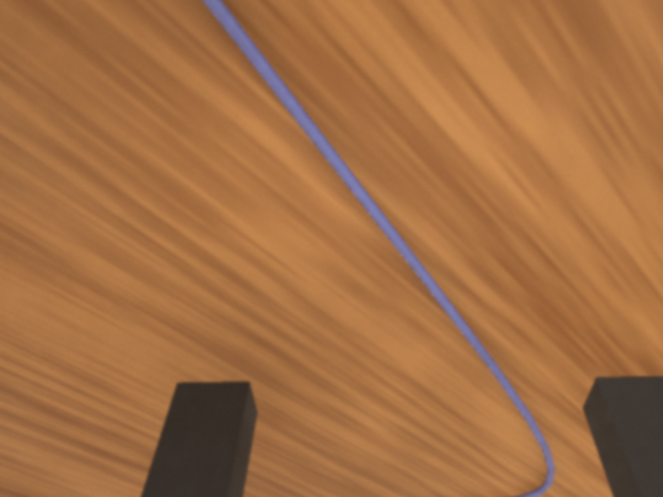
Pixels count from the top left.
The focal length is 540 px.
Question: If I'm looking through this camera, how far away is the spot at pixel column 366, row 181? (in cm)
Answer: 17.5 cm.

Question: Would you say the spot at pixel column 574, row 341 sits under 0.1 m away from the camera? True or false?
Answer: False.

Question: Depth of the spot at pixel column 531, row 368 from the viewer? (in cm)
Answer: 23.5 cm.

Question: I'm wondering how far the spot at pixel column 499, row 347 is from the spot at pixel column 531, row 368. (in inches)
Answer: 0.9 in.

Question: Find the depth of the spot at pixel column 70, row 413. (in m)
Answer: 0.269 m.

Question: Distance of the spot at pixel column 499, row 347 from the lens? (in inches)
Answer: 8.9 in.

